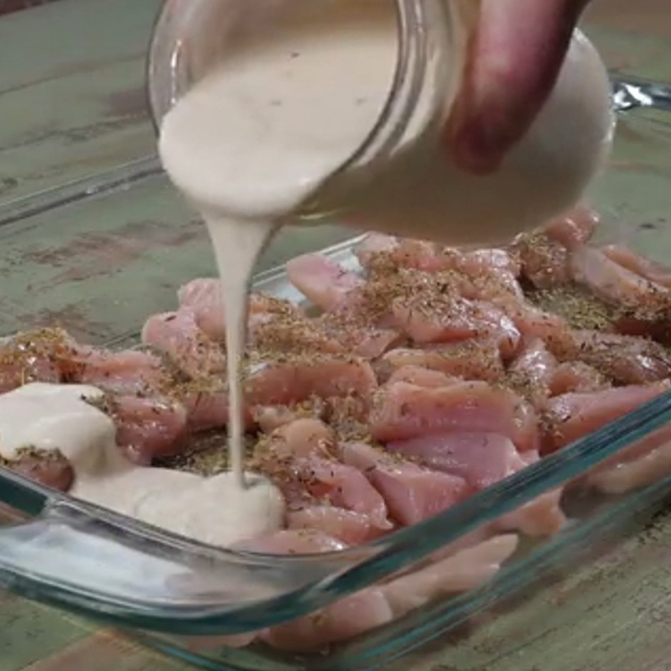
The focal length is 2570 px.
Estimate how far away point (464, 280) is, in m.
0.89
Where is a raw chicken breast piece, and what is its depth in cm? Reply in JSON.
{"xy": [486, 472], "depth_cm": 74.8}
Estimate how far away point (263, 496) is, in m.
0.73
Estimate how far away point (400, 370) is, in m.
0.81
